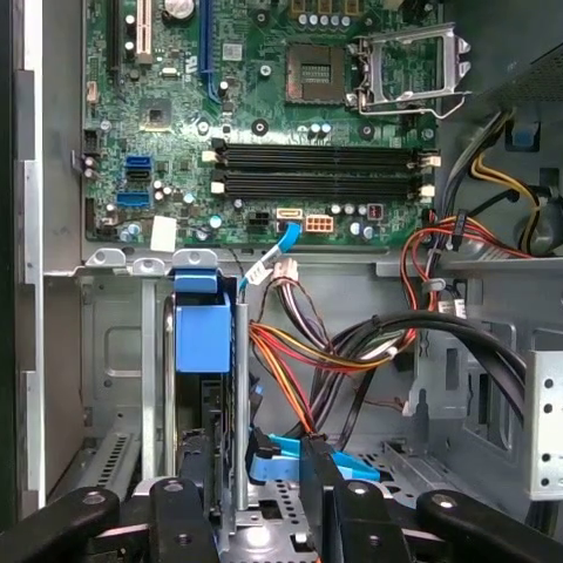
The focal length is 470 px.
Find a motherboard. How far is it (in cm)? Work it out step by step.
Location: (229, 128)
Endpoints: (83, 123), (435, 123)
Span in the image = 435 - 83 = 352 px
Real span ~ 24.5 cm
Distance = focal length * real span / span in the image = 470 * 24.5 / 352 = 32.7 cm
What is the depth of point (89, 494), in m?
0.105
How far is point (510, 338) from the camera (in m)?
0.245
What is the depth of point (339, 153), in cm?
31.9
